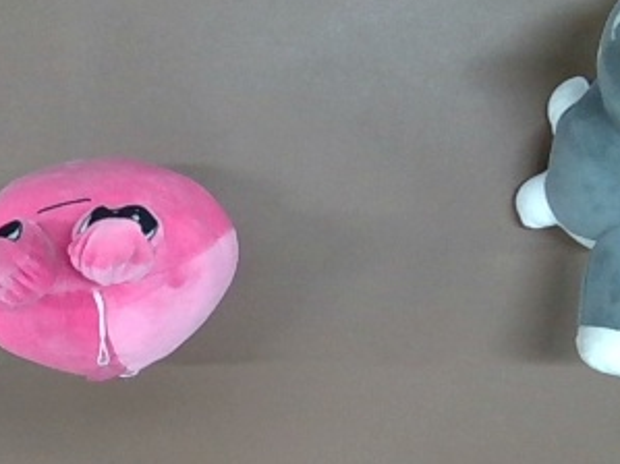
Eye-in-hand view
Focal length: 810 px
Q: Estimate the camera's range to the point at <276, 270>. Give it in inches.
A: 24.6
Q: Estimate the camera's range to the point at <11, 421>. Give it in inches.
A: 24.7
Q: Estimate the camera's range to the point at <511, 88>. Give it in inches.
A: 24.3
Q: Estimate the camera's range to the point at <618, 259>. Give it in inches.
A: 21.3
